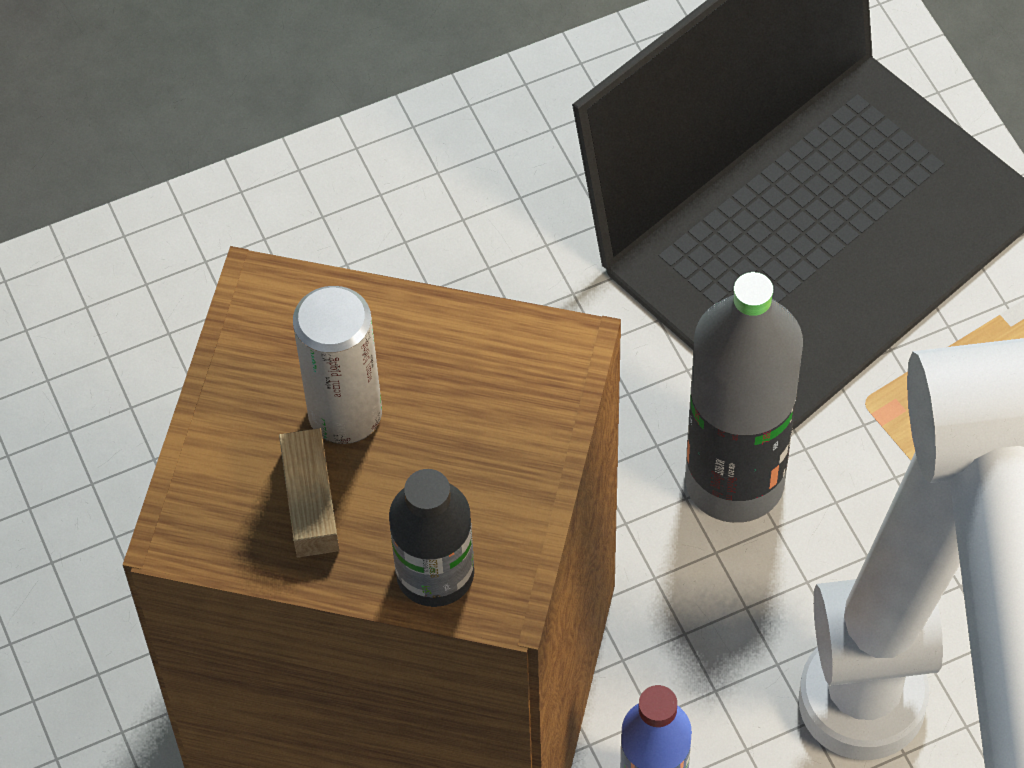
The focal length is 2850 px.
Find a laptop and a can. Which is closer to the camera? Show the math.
Laptop: pixel (788, 181), depth ≈ 265.1 cm
Can: pixel (338, 363), depth ≈ 193.3 cm
Comparison: 193.3 < 265.1
Answer: can
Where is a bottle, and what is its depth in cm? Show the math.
Position in the image: (656, 732)
Edge pixels: (622, 726), (690, 726)
Size in pixels = 690 − 622 = 68 px
Physical size ≈ 5.3 cm
Depth = focal length × physical size ÷ size in pixels = 2850 × 5.3 ÷ 68 = 222.1 cm
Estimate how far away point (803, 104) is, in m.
2.685
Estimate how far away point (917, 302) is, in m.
2.582
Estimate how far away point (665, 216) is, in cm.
262.7
